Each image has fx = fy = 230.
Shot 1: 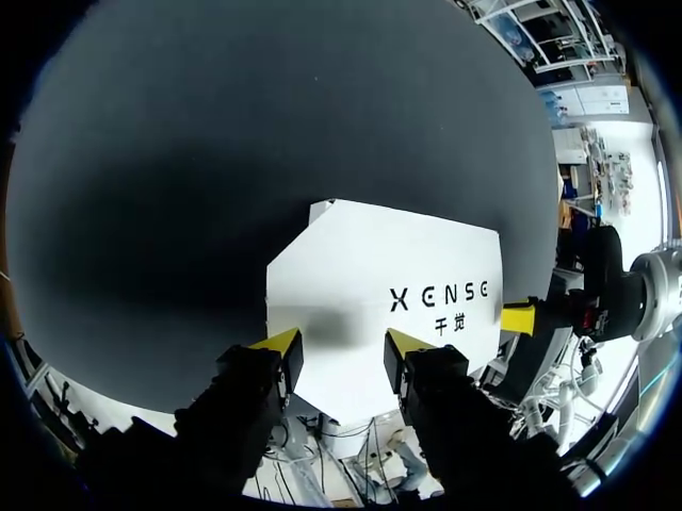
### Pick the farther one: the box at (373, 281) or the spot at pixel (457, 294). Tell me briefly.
The spot at pixel (457, 294) is further.

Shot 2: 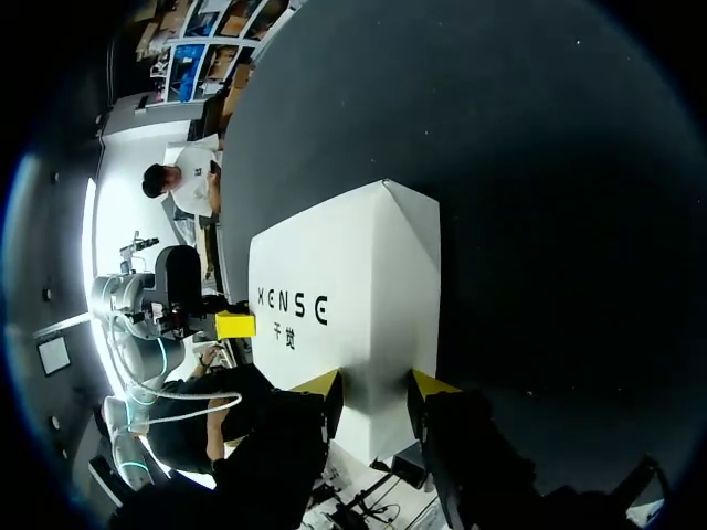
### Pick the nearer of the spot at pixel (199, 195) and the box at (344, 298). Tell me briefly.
The box at (344, 298) is in front.

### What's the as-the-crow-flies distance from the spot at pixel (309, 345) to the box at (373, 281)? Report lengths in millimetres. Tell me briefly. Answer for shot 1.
Looks like 55 mm.

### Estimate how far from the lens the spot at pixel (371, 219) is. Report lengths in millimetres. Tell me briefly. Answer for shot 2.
It's about 91 mm away.

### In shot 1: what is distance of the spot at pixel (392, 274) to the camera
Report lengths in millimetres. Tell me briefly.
I'd say 144 mm.

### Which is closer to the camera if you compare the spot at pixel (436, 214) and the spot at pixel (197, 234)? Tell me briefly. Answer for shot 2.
That would be the spot at pixel (436, 214).

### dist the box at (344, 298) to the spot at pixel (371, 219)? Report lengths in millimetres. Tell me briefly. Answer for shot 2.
My estimate is 37 mm.

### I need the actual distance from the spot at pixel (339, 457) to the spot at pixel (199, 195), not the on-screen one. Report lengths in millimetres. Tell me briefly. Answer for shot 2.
Close to 3037 mm.

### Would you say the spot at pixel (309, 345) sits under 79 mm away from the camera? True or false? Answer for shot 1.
false

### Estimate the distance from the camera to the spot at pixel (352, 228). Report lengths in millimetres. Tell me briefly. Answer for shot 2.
Approximately 98 mm.

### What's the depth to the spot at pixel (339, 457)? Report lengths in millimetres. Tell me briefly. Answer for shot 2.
Its depth is about 2263 mm.

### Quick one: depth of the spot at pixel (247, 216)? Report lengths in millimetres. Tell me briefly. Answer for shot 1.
150 mm from the camera.

